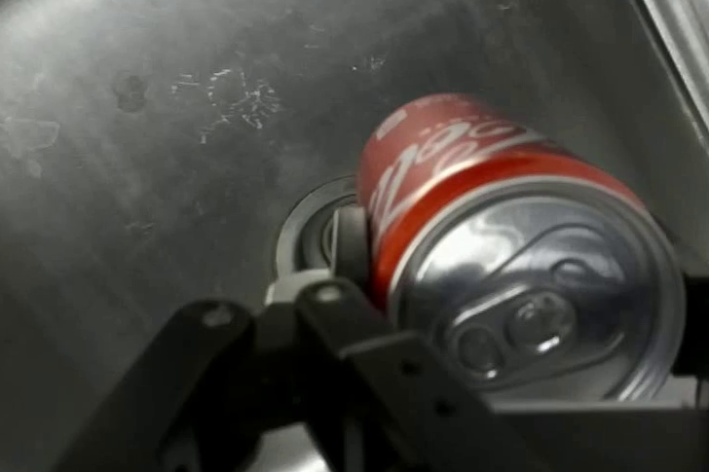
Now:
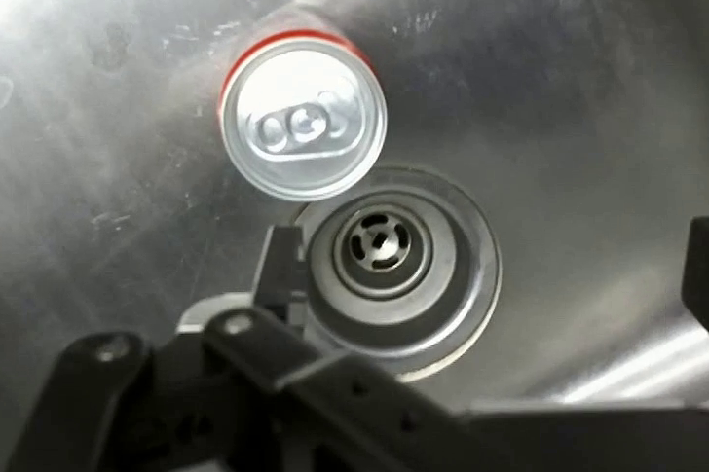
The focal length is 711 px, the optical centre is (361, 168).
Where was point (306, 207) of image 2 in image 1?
[294, 208]
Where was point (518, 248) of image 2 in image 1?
hidden
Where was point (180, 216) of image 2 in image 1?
[194, 221]
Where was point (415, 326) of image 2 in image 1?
hidden
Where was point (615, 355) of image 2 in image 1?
hidden
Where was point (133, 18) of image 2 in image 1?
[149, 71]
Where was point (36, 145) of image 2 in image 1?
[79, 172]
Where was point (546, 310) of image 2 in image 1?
hidden
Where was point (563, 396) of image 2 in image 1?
hidden
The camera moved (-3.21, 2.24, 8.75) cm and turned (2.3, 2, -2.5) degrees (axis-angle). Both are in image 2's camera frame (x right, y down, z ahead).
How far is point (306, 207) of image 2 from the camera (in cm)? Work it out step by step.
Same point in image 1: (294, 208)
Lens distortion: small
Without the rotation = (294, 208) rotated by (-2.3, -2, 2.5) degrees = (266, 233)
Parallax in x = 266 − 306 = -40 px
Pixels from centre = 266 − 361 = -95 px
Depth = (focal length × move right − pixels from centre × move ahead) / parallax = (711 × (-3.21) − (-95) × 8.75) / (-40) = (-2282.31 − (-831.25)) / (-40) = -1451.06 / (-40) = 36.3 cm
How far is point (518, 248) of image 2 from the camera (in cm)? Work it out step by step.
Same point in image 1: hidden, so can't triangulate
Depth ≈ 36.8 cm
